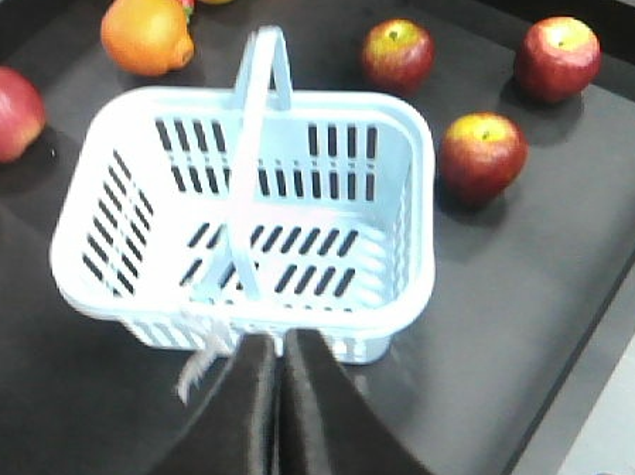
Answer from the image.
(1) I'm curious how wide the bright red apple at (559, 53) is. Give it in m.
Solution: 0.08 meters.
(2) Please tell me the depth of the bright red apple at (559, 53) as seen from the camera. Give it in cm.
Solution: 66 centimeters.
